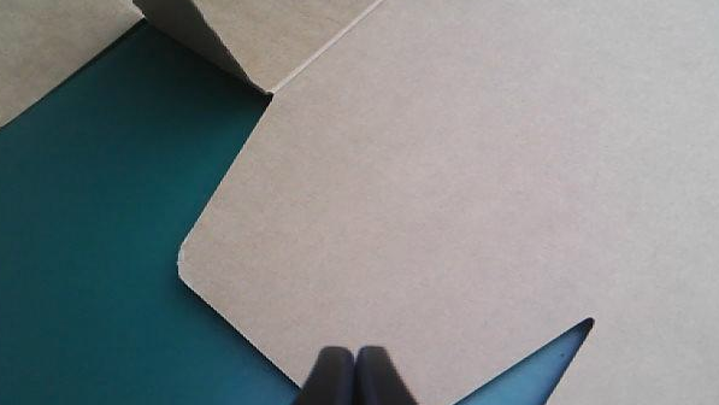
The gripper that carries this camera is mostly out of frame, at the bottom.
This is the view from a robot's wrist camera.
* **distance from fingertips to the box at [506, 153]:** 7.5 inches.
